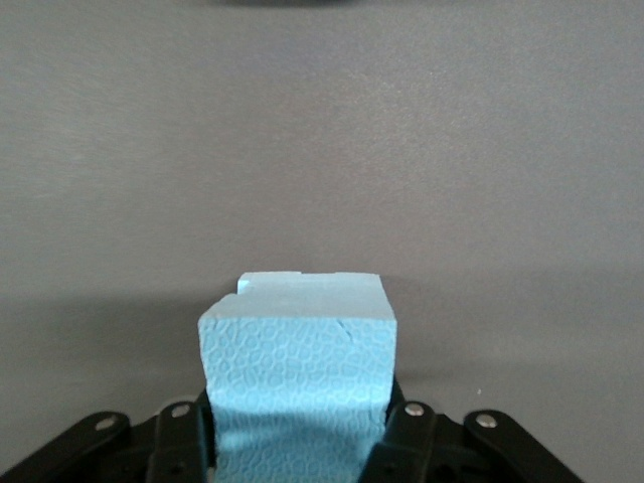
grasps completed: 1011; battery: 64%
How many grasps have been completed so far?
1011 grasps have been completed so far.
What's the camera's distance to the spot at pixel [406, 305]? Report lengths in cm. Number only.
19.1
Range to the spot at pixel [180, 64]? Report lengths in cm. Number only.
17.4
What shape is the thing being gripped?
Roughly a rectangular block
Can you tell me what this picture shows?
A black gripper is holding a light blue, foam-like block with a textured face in front of a plain grey surface.
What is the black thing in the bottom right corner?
A gripper finger
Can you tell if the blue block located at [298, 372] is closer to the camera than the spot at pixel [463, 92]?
Yes
